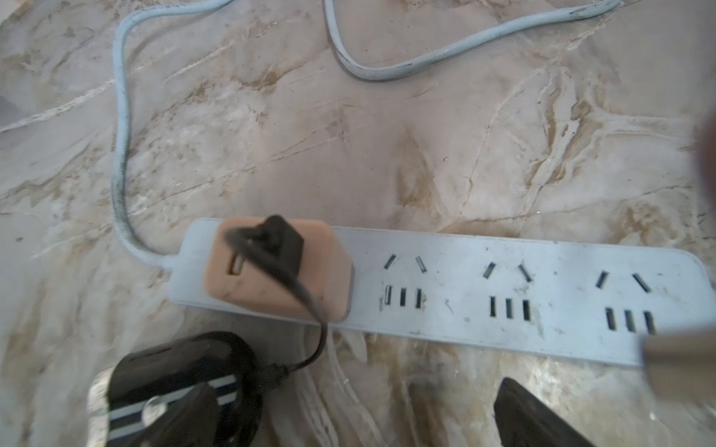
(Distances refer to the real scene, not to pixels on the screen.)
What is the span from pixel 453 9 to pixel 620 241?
0.192m

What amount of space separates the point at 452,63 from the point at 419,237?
0.141m

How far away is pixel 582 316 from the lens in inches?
4.13

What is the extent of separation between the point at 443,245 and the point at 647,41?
0.659 ft

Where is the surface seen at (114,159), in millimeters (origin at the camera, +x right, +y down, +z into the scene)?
(-184, -45, 212)

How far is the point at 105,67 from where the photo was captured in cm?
26.3

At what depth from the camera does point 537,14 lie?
0.659 ft

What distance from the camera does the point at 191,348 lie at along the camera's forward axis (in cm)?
12.5

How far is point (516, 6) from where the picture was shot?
8.49 inches

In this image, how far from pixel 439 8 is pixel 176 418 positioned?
281 millimetres

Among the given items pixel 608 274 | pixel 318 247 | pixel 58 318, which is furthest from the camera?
pixel 58 318

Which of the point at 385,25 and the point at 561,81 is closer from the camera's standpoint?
the point at 561,81

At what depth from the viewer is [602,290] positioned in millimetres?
107

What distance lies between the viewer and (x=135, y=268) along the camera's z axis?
0.571 ft

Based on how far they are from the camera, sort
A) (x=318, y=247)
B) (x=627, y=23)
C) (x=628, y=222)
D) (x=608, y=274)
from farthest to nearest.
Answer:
1. (x=627, y=23)
2. (x=628, y=222)
3. (x=608, y=274)
4. (x=318, y=247)

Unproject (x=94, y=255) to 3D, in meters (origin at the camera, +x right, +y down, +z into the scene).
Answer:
(-0.174, 0.020, 0.183)

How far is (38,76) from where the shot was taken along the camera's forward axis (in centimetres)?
27.5

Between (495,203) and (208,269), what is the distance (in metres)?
0.145

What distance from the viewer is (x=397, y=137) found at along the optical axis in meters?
0.185

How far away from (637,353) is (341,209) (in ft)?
0.459

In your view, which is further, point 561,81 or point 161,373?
point 561,81

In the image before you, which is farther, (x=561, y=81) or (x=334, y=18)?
(x=334, y=18)

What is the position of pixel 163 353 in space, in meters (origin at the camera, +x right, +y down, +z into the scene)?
(-0.089, 0.056, 0.125)
